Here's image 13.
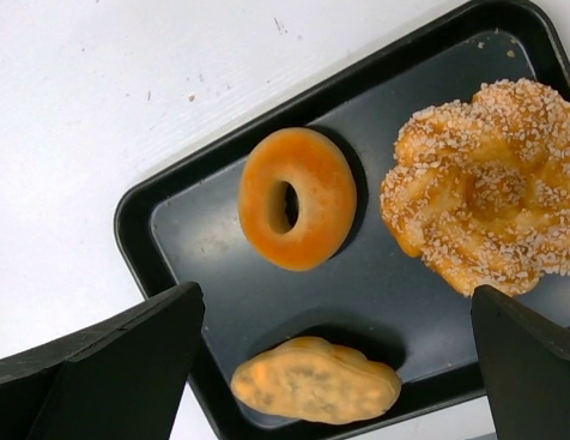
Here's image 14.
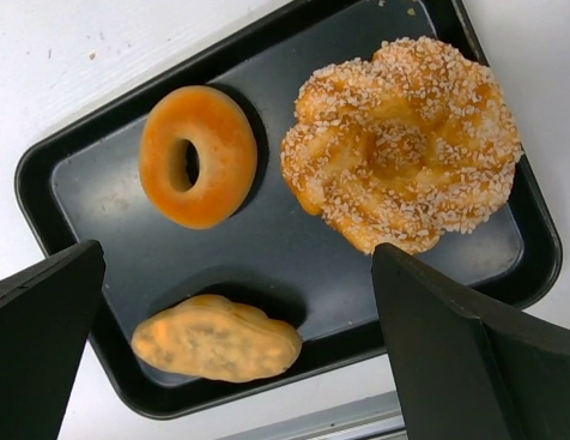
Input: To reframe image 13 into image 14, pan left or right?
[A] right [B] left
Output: A
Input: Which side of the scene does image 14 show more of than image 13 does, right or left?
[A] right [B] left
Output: A
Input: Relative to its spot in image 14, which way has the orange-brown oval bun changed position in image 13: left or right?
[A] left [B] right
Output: B
